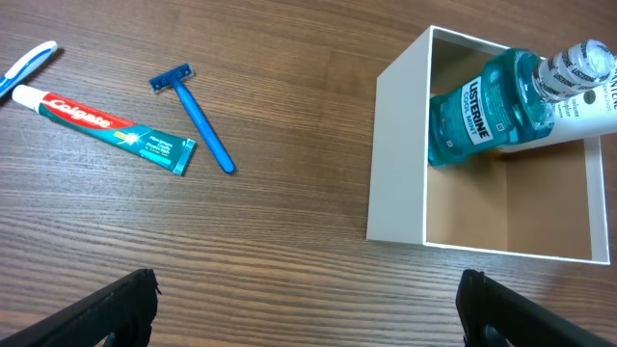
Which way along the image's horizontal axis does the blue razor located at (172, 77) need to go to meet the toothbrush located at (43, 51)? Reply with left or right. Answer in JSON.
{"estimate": "left"}
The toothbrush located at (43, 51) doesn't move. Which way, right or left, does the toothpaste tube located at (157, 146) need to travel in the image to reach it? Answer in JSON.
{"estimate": "left"}
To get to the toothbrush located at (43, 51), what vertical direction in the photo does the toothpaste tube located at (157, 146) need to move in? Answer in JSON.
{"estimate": "up"}
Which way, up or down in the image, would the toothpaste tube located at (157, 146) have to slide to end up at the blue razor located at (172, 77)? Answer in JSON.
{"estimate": "up"}
